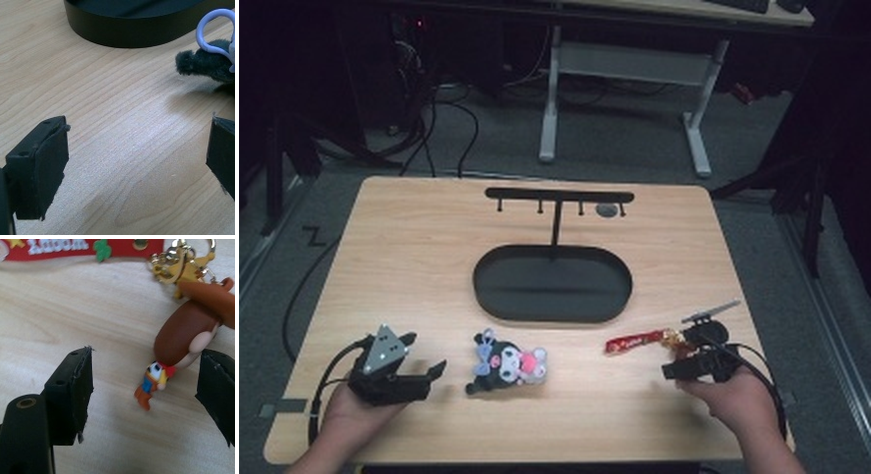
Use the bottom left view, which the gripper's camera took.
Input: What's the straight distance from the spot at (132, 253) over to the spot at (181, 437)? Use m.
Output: 0.111 metres
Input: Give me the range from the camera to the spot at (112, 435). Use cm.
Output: 13.0 centimetres
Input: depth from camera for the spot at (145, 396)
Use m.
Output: 0.115 metres
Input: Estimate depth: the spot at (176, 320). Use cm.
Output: 10.0 centimetres
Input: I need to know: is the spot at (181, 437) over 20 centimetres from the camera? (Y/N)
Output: N
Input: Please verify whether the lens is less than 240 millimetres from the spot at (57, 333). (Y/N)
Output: Y
